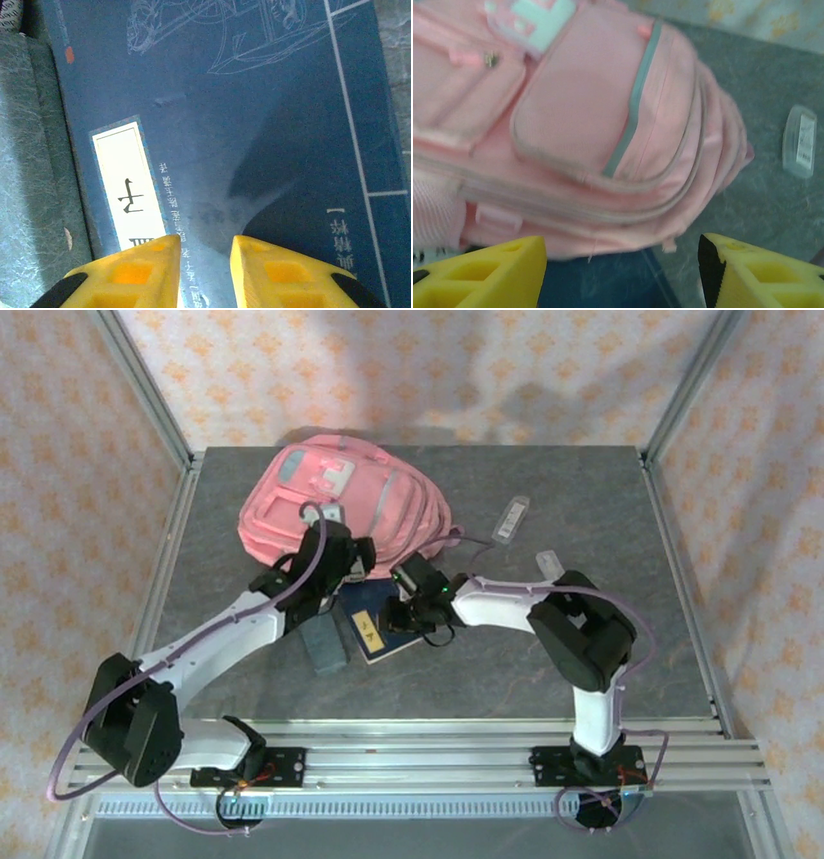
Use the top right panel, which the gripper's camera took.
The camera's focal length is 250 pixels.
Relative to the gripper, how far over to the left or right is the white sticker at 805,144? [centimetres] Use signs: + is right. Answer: 27.8
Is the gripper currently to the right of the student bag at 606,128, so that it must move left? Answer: Yep.
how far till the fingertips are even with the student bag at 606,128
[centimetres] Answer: 14.6
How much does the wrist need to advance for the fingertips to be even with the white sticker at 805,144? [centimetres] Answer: 27.8
